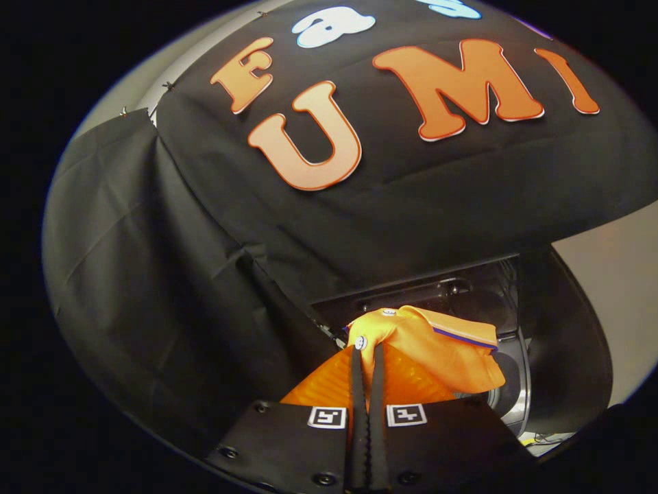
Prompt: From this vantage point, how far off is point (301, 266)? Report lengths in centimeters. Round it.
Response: Around 84 centimeters.

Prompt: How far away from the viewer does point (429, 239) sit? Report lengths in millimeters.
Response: About 609 millimeters.

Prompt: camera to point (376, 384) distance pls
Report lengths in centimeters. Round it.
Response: 8 centimeters.

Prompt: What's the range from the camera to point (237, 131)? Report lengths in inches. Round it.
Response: Somewhere near 23 inches.

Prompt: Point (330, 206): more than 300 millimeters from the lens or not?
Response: Yes

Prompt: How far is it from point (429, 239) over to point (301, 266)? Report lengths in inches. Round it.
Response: They're about 19 inches apart.

